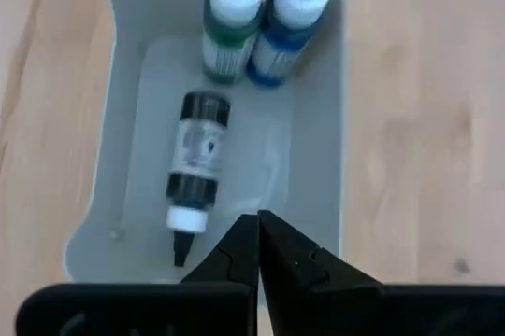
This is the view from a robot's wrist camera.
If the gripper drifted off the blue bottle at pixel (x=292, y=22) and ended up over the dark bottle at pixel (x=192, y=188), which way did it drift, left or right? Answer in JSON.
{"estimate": "left"}

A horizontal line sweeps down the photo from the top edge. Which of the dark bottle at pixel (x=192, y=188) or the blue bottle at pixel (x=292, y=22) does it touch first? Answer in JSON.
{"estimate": "the blue bottle"}

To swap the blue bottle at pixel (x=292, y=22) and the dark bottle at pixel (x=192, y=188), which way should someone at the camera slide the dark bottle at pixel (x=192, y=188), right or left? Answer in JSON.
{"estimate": "right"}

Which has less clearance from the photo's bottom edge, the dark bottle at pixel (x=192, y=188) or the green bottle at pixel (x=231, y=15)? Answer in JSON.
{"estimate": "the dark bottle"}

